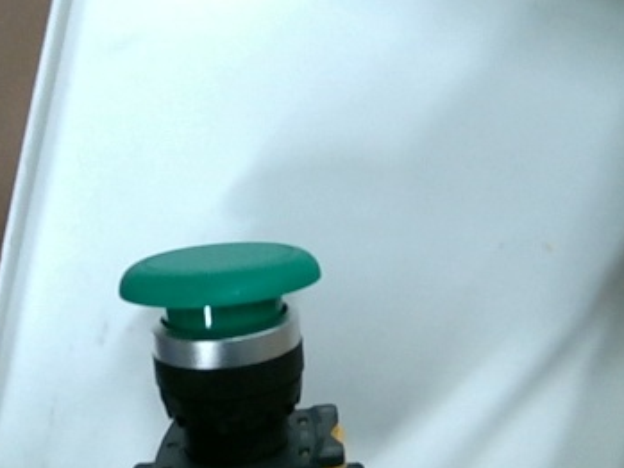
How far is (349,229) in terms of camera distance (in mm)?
243

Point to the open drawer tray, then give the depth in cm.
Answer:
(433, 172), 24.1 cm

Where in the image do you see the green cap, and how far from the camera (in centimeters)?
[219,279], 12.9 centimeters

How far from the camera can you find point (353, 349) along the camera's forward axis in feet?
0.816

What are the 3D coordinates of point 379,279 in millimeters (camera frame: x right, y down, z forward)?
(24, 16, 246)

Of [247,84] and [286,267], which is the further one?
[247,84]

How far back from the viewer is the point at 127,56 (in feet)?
0.753

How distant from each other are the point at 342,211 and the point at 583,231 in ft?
0.283

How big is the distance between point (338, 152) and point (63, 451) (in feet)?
0.488

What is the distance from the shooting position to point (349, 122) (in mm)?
238

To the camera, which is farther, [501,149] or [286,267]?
[501,149]

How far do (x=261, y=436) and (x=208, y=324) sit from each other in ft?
0.080

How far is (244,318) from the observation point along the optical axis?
0.132 m

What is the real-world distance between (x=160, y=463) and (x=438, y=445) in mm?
151

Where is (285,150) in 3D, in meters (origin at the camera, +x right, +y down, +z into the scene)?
(-0.009, -0.028, 0.238)

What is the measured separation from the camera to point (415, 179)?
24.2 centimetres

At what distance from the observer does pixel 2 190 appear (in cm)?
24.3

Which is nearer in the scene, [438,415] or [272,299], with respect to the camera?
[272,299]

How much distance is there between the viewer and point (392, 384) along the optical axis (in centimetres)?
25.3
